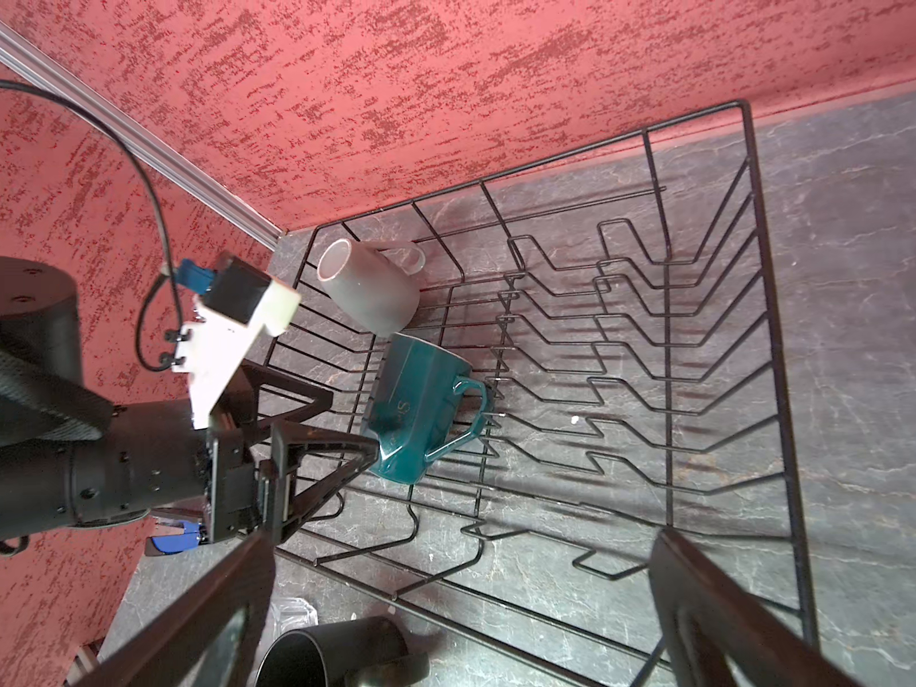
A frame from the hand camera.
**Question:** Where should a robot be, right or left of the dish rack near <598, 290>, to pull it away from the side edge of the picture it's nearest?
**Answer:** left

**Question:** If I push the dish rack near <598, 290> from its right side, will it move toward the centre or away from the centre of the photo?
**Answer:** toward the centre

